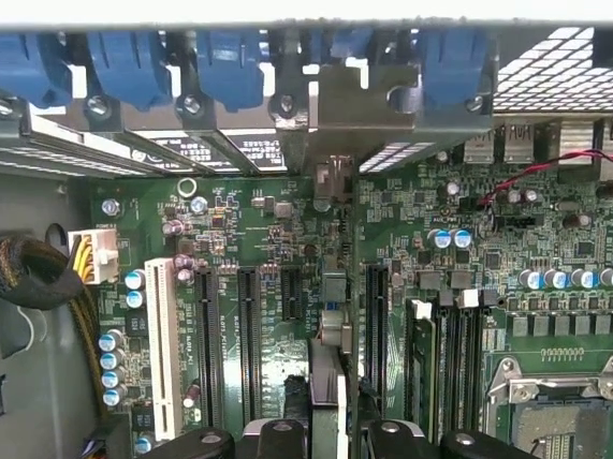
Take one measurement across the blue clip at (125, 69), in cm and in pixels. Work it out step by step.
Real span ~ 1.2 cm
Opposite edges: (97, 76), (163, 61)
Span in pixels = sqrt((163 - 97)**2 + (76 - 61)**2) = 68 px
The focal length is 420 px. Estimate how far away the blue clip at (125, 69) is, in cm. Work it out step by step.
Depth = focal length * real span / span in pixels = 420 * 1.2 / 68 = 7.4 cm
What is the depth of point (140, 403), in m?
0.210
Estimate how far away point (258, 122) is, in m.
0.094
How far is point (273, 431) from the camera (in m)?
0.103
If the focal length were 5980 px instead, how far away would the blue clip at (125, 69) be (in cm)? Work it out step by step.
Depth = focal length * real span / span in pixels = 5980 * 1.2 / 68 = 105.5 cm
